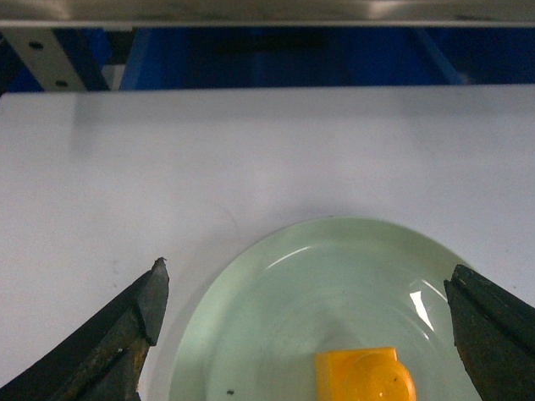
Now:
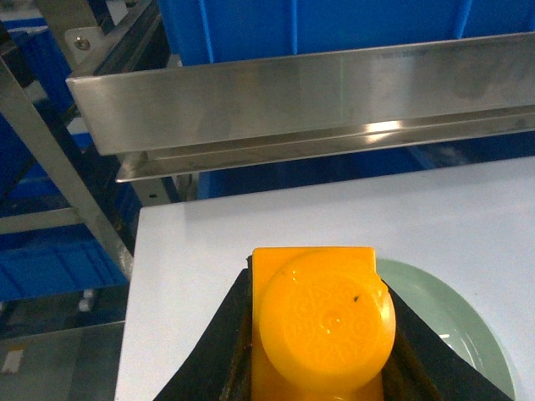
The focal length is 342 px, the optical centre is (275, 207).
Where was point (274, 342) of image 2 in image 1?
moved
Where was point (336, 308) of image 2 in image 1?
moved
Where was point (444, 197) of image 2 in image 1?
[485, 130]
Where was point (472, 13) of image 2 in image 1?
out of view
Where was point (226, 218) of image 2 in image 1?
[140, 125]
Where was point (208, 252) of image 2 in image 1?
[100, 178]
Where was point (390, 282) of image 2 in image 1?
[386, 258]
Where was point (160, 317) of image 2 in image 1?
out of view
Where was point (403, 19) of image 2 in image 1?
out of view
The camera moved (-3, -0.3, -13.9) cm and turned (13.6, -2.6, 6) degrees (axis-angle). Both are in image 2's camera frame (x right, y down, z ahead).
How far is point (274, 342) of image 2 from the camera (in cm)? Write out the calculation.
Same point in image 1: it moved, so can't triangulate
Estimated depth ≈ 6.7 cm
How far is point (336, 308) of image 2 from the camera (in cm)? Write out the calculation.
Same point in image 1: it moved, so can't triangulate
Estimated depth ≈ 6.7 cm
